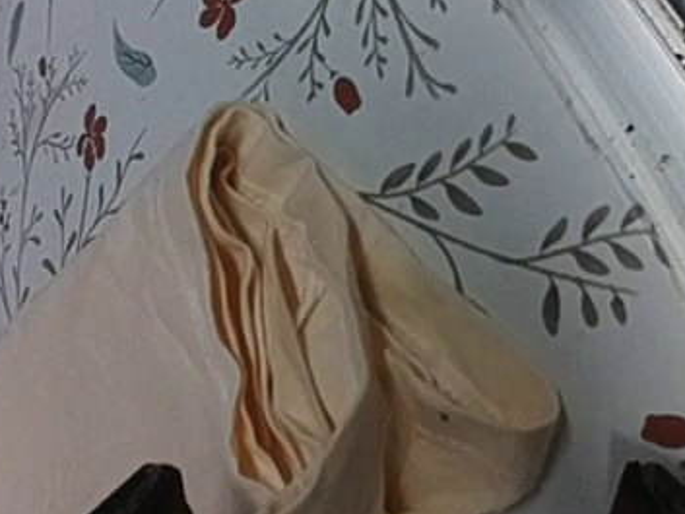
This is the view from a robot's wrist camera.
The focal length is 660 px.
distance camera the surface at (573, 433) That's 10.4 cm.
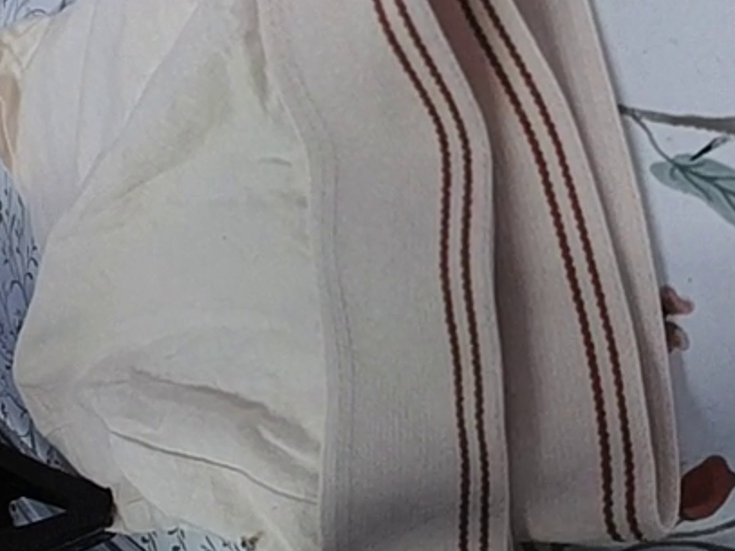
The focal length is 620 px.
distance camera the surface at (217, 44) That's 10.3 cm.
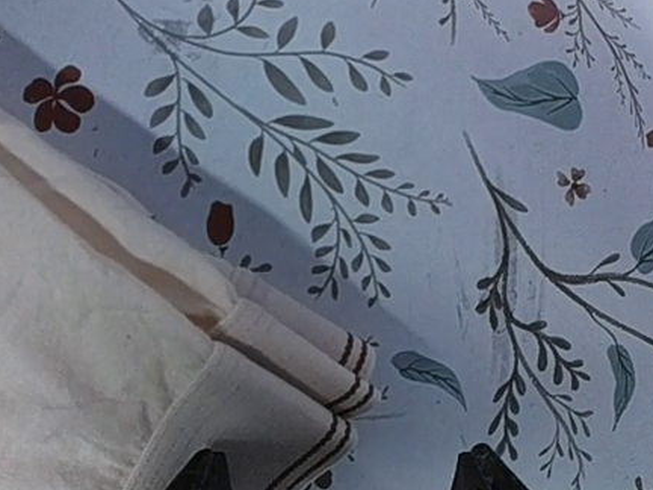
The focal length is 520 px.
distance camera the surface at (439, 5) That's 12.0 cm.
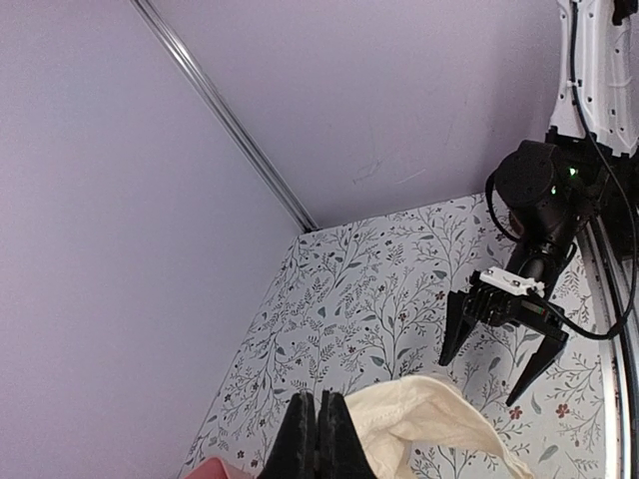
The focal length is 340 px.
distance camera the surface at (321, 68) That's 67.7 cm.
